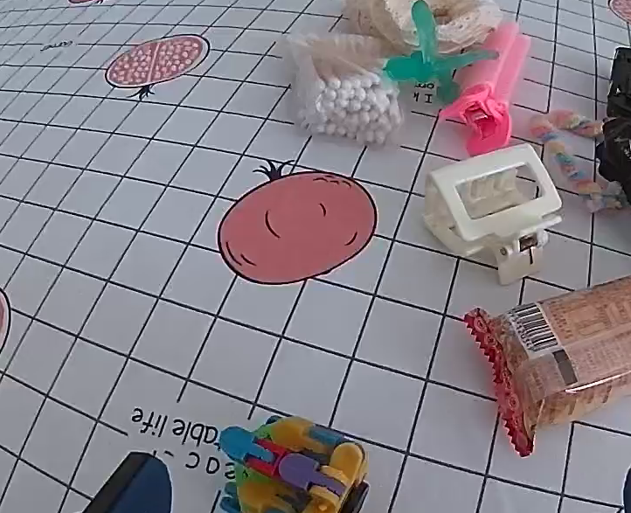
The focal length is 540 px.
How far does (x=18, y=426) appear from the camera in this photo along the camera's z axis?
0.628 ft

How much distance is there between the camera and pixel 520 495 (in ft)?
0.523

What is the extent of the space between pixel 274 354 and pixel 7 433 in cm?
12.1

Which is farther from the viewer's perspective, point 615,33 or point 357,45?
point 615,33

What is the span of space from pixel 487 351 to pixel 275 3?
295mm

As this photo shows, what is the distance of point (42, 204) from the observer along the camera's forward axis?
0.262 meters

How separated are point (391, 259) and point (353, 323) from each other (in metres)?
0.033

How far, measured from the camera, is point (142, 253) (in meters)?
0.235

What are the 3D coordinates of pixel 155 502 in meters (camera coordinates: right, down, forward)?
(-0.034, 0.049, 0.098)

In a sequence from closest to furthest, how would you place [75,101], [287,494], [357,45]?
[287,494]
[357,45]
[75,101]

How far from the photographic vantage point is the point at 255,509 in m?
0.146

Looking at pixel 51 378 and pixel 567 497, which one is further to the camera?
pixel 51 378

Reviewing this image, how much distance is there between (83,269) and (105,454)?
0.291 feet

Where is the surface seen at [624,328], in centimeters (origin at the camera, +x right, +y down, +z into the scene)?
(10.9, 2.4, 16.7)

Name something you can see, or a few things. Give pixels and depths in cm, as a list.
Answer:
- pink clip (485, 89): 23.7 cm
- colourful block toy (297, 487): 14.1 cm
- wrapped biscuit pack (599, 356): 16.1 cm

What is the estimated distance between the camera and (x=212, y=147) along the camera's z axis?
271 mm

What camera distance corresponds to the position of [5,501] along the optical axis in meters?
0.173

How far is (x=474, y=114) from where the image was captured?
0.238 meters
